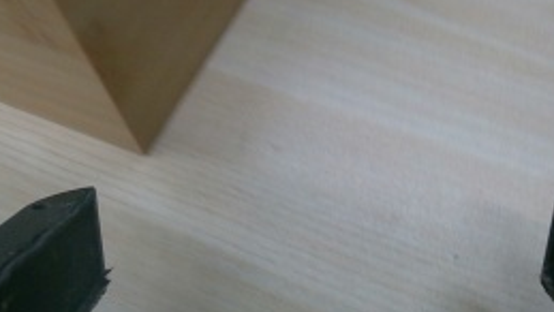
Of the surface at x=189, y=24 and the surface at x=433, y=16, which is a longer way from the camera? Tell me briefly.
The surface at x=433, y=16, it's more distant.
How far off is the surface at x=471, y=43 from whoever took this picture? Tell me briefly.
The depth is 14.8cm.
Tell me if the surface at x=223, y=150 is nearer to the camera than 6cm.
Nope
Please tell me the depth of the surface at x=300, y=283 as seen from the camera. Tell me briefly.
I'd estimate 11.3cm.
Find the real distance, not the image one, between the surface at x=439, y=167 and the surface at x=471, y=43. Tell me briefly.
That's roughly 4.8cm.
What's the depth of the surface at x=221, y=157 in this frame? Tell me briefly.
I'd estimate 13.1cm.
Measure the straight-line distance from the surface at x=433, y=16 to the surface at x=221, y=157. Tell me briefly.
Around 8.5cm, point to point.
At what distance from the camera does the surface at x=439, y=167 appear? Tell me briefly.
Roughly 12.7cm from the viewpoint.
